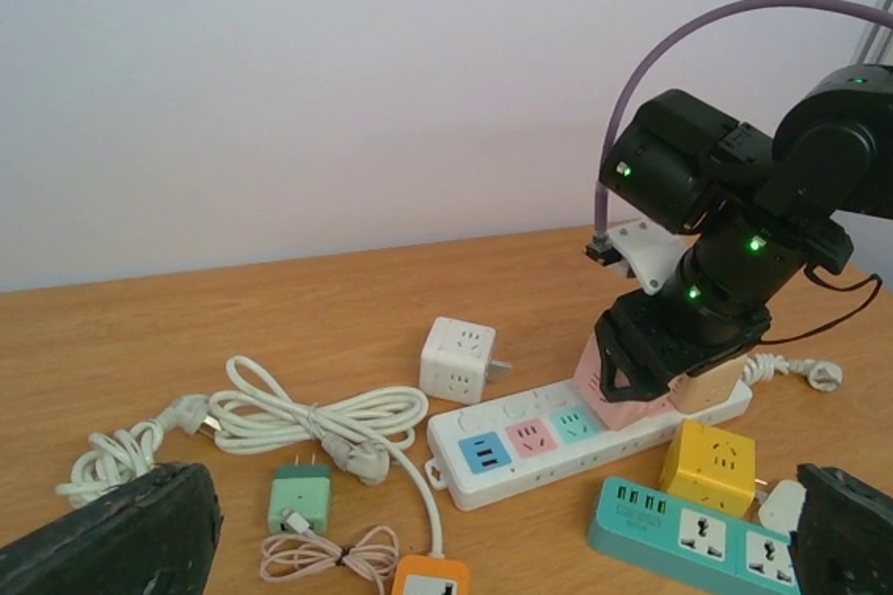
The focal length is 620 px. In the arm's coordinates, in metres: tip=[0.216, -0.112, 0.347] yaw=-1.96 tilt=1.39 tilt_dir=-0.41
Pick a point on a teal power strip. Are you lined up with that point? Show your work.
Teal power strip: at (724, 554)
Where the gripper would land, going straight down: below the picture
Offset right in the picture ≈ 0.202 m
Offset up in the picture ≈ 0.184 m
Picture right, in the arm's axes = (cos(yaw), sin(yaw)) = (cos(-1.96), sin(-1.96)) = (-0.379, -0.925)
Picture up, in the arm's axes = (-sin(yaw), cos(yaw)) = (0.925, -0.379)
Move = offset right * picture right + offset up * picture up = 0.202 * (-0.379, -0.925) + 0.184 * (0.925, -0.379) = (0.094, -0.257) m
New position = tip + move = (0.216, -0.112) + (0.094, -0.257) = (0.310, -0.369) m
Length of the move = sqrt(0.094^2 + (-0.257)^2) = 0.274 m
Lined up (within 0.02 m)? 0.274 >= 0.02, so no
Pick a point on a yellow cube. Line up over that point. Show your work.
Yellow cube: at (710, 468)
Where the gripper would land, going straight down: below the picture
Offset right in the picture ≈ 0.195 m
Offset up in the picture ≈ 0.236 m
Picture right, in the arm's axes = (cos(yaw), sin(yaw)) = (cos(-1.96), sin(-1.96)) = (-0.379, -0.925)
Picture up, in the arm's axes = (-sin(yaw), cos(yaw)) = (0.925, -0.379)
Move = offset right * picture right + offset up * picture up = 0.195 * (-0.379, -0.925) + 0.236 * (0.925, -0.379) = (0.144, -0.270) m
New position = tip + move = (0.216, -0.112) + (0.144, -0.270) = (0.360, -0.382) m
Length of the move = sqrt(0.144^2 + (-0.270)^2) = 0.306 m
Lined up before the move (within 0.02 m)? 0.306 >= 0.02, so no
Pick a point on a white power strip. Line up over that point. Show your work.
White power strip: at (499, 448)
Where the gripper would land, going straight down: below the picture
Offset right in the picture ≈ 0.039 m
Offset up in the picture ≈ 0.261 m
Picture right, in the arm's axes = (cos(yaw), sin(yaw)) = (cos(-1.96), sin(-1.96)) = (-0.379, -0.925)
Picture up, in the arm's axes = (-sin(yaw), cos(yaw)) = (0.925, -0.379)
Move = offset right * picture right + offset up * picture up = 0.039 * (-0.379, -0.925) + 0.261 * (0.925, -0.379) = (0.227, -0.135) m
New position = tip + move = (0.216, -0.112) + (0.227, -0.135) = (0.443, -0.247) m
Length of the move = sqrt(0.227^2 + (-0.135)^2) = 0.264 m
Lined up before the move (within 0.02 m)? 0.264 >= 0.02, so no
